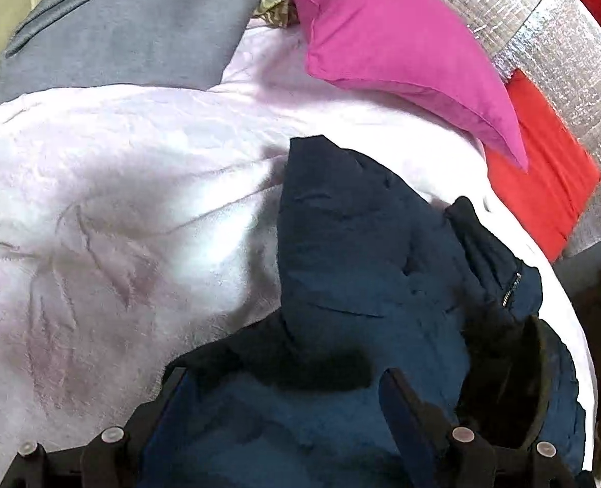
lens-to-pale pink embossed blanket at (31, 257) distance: 0.13m
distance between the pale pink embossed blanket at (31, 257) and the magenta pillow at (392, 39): 0.33m
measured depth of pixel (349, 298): 0.15m
